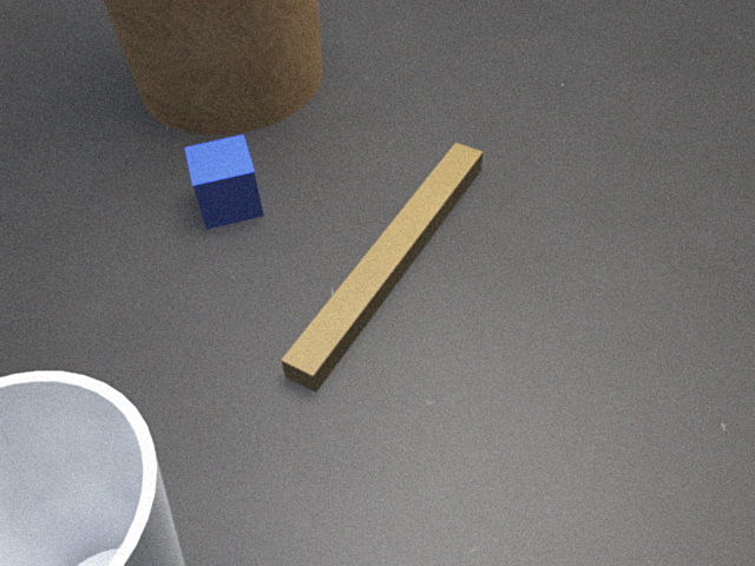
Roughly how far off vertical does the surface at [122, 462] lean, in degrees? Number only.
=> 7
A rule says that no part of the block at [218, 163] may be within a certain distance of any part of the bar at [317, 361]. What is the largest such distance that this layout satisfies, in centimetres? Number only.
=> 7.0
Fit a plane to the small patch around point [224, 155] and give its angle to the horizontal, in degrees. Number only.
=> 0
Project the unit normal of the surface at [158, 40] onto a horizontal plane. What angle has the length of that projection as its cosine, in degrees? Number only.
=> 3
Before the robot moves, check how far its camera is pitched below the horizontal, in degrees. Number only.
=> 49
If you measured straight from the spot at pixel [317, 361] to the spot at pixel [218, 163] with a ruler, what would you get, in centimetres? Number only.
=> 12.7
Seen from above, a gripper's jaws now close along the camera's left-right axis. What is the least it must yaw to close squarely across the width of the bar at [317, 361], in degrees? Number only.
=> 34
